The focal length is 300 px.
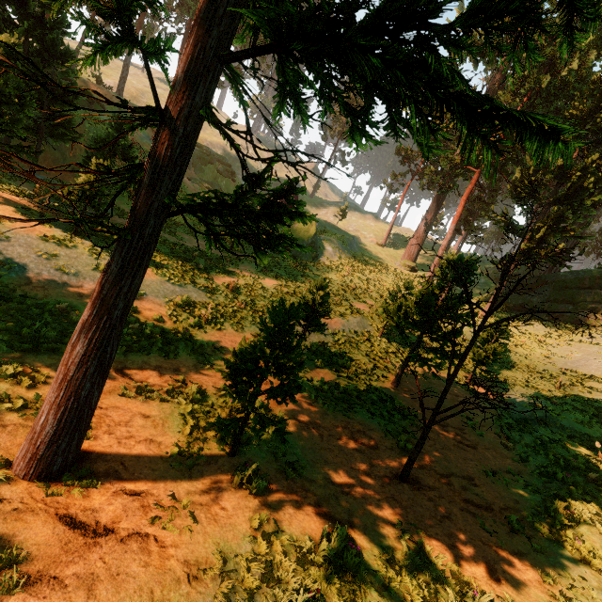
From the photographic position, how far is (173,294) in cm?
1398

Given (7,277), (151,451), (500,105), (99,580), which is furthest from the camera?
(7,277)

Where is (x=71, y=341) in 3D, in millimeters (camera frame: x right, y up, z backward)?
(-3240, -579, -4258)

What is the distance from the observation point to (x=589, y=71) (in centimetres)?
2552

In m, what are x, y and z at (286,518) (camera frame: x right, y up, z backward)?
(-0.27, -3.98, -5.51)

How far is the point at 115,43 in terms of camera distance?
10.9 feet

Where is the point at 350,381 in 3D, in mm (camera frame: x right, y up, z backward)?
(2007, -3269, -12234)

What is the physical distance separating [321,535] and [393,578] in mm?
1288

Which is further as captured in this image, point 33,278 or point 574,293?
point 574,293

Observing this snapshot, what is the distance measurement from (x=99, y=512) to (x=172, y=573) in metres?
1.42

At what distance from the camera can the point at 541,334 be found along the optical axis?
986 inches

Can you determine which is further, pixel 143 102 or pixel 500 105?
pixel 143 102

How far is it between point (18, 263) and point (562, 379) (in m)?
26.2

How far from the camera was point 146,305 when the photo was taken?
491 inches

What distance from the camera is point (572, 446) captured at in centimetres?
1128

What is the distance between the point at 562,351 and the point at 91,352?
28.6 m

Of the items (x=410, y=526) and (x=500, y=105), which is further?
(x=410, y=526)

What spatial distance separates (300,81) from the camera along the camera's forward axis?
711cm

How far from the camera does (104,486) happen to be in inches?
189

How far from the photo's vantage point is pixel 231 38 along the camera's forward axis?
4.00 metres

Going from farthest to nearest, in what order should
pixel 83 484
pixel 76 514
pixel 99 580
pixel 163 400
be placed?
pixel 163 400 > pixel 83 484 > pixel 76 514 > pixel 99 580

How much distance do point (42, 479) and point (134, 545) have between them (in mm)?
1721

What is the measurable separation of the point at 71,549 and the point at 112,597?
0.82 meters
